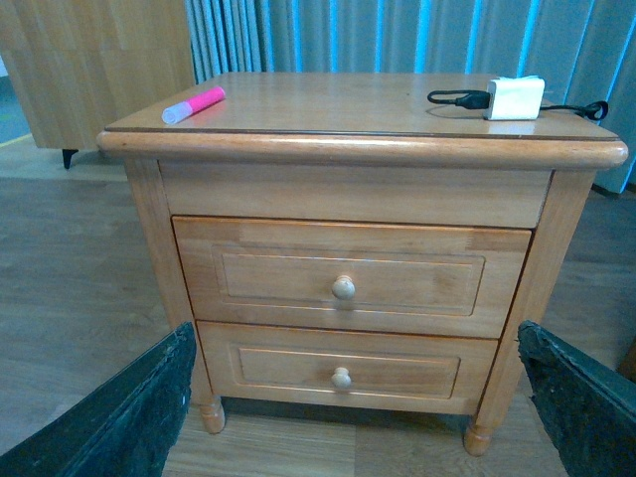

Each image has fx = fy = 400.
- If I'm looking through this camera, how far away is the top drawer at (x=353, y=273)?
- It's 432 millimetres away.
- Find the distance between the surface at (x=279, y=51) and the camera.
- I'd say 1264 millimetres.
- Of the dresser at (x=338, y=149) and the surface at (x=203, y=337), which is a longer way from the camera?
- The more distant is the surface at (x=203, y=337).
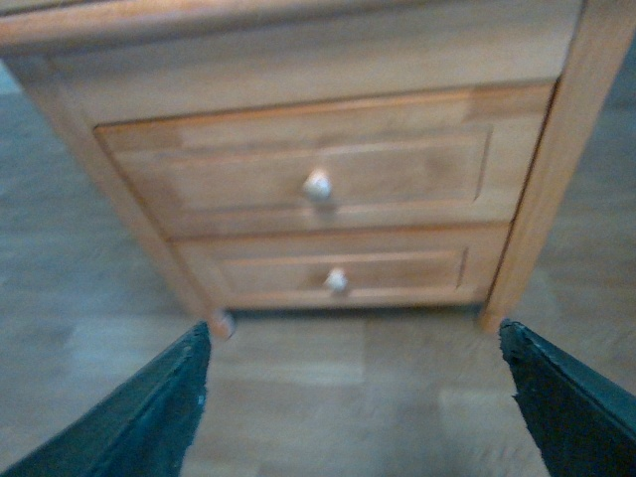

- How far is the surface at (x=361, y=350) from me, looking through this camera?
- About 599 millimetres from the camera.
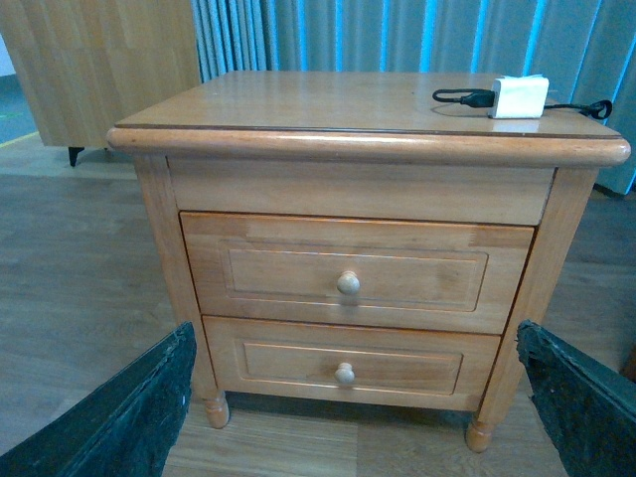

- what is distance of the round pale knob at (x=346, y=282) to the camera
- Around 430 millimetres.
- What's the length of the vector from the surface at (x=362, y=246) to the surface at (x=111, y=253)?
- Roughly 950 millimetres in a straight line.
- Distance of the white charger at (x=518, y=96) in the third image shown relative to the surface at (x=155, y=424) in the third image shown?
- Around 415 millimetres.
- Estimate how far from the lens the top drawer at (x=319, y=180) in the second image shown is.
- Around 351 millimetres.
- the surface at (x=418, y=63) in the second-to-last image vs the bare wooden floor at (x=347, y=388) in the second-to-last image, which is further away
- My answer is the bare wooden floor at (x=347, y=388) in the second-to-last image.
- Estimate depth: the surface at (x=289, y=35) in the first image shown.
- That's 1233 millimetres.
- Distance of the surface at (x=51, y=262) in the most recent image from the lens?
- Looks like 1085 millimetres.
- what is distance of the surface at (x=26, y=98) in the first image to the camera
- About 1581 millimetres from the camera.
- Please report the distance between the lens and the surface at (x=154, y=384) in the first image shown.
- Around 77 millimetres.
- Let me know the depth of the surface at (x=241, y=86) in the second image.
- Looks like 298 millimetres.
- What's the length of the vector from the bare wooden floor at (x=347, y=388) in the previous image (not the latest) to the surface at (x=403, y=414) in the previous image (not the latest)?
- Somewhere around 83 millimetres.
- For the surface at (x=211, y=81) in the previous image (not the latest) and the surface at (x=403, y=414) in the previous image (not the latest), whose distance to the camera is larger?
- I'd go with the surface at (x=403, y=414) in the previous image (not the latest).
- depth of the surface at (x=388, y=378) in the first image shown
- It's about 518 millimetres away.
